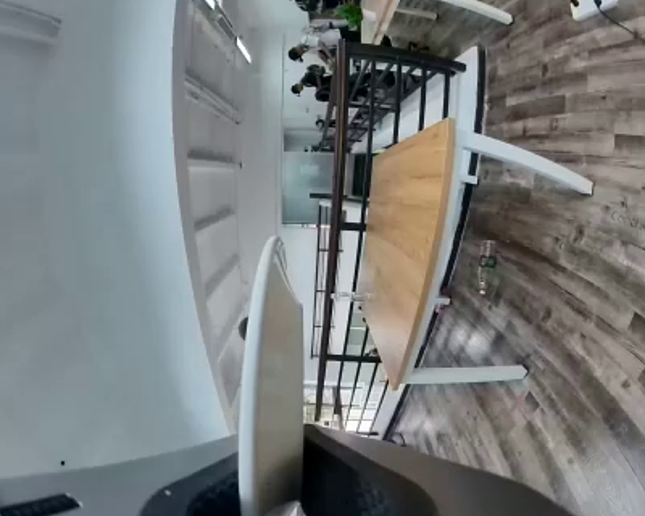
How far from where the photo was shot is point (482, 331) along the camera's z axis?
137.0 centimetres

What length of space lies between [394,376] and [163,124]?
6.751 ft

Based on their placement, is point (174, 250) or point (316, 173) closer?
point (174, 250)

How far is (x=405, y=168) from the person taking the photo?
100.3cm

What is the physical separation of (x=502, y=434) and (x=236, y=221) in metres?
6.88

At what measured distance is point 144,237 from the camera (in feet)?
5.61

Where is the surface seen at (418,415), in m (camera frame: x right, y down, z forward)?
(0.958, 1.449, 1.951)

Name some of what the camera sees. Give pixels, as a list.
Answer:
- white round plate [270, 363]

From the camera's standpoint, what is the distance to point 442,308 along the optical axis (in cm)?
191.2

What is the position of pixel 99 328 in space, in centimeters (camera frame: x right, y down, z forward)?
(-236.4, 63.7, 190.1)

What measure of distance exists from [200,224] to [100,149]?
11.489ft

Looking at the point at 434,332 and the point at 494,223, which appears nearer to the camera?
the point at 494,223

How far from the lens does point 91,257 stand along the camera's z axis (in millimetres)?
1707

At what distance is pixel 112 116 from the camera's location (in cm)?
139.4

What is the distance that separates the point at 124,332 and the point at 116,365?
0.56 m

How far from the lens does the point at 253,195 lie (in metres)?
6.67

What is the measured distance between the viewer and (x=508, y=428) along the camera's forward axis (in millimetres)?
928

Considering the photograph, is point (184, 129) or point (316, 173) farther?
point (316, 173)
